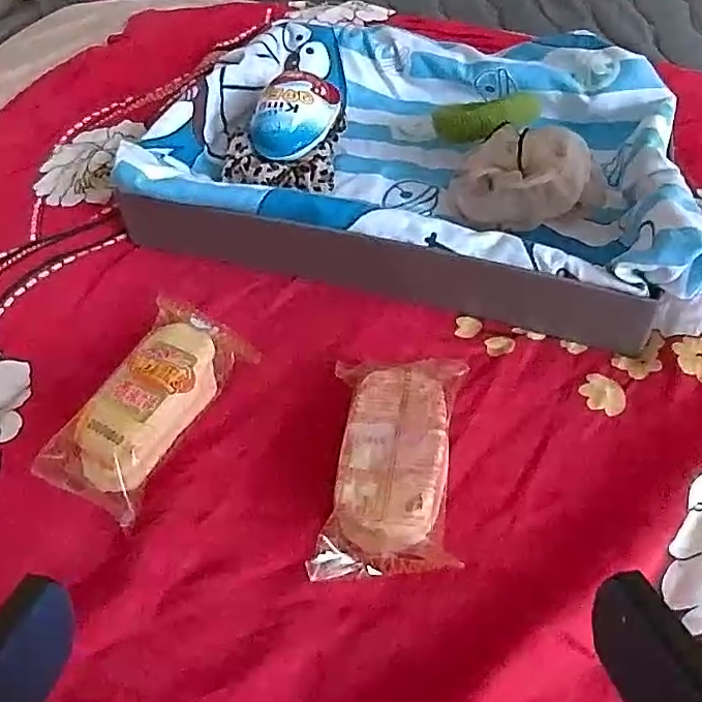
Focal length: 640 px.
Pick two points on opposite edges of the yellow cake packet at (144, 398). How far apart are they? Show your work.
True size ≈ 9.8 cm
Endpoints: (80, 496), (200, 315)
Size in the image = √((200 − 80)² + (496 − 315)²) = 217 px
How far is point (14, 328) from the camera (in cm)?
32.9
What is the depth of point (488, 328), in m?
0.295
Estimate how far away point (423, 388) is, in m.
0.256
